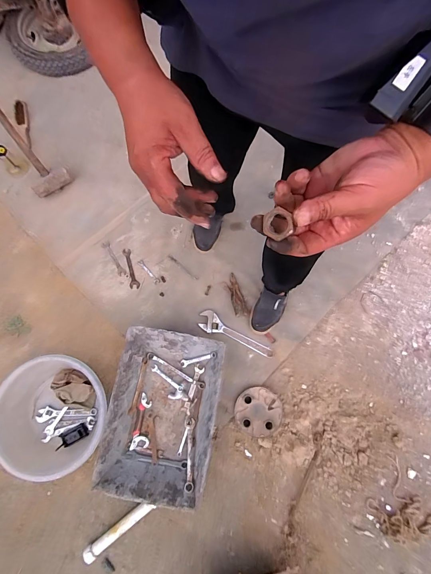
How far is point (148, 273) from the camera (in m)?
1.077
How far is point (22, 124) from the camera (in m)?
1.219
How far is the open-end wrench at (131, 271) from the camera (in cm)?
109.2
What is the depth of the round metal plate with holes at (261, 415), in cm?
95.4
